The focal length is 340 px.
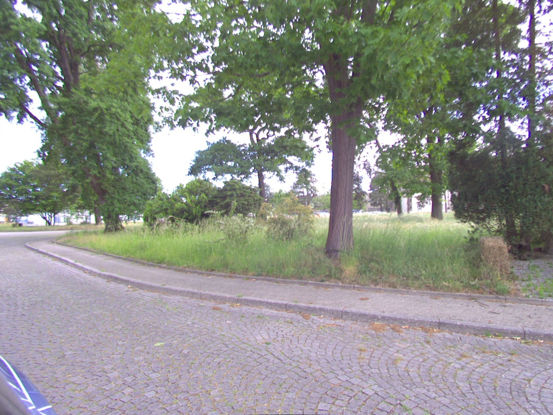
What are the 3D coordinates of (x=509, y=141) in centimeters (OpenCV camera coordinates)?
(605, -165, 870)

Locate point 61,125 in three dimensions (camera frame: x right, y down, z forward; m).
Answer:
(-12.83, -4.74, 21.09)

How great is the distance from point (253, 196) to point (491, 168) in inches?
527

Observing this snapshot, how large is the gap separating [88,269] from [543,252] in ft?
44.9

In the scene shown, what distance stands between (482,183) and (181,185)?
59.6ft

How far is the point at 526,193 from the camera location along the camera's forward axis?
8.57 metres

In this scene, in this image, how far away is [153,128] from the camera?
21.5 feet

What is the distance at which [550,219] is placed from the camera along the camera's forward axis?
8.49 metres

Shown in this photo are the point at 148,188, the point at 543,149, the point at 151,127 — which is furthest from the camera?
the point at 148,188

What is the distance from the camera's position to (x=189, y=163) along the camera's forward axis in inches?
1067

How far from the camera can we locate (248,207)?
20024 mm

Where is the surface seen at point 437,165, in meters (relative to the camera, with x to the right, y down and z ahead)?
(15.32, -3.85, 32.30)

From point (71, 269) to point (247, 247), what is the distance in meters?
5.58

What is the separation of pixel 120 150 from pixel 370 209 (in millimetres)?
23258

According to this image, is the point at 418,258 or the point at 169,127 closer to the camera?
the point at 169,127

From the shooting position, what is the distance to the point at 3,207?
56.0 meters

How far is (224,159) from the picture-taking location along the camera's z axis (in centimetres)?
2855

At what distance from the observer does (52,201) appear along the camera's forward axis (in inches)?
2267

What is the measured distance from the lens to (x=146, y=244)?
41.0ft

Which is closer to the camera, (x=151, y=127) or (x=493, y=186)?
(x=151, y=127)

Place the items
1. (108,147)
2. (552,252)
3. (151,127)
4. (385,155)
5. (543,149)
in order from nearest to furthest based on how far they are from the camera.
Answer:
(151,127) < (543,149) < (552,252) < (108,147) < (385,155)

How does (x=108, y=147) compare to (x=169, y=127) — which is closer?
(x=169, y=127)

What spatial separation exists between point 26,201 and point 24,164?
22.9 feet
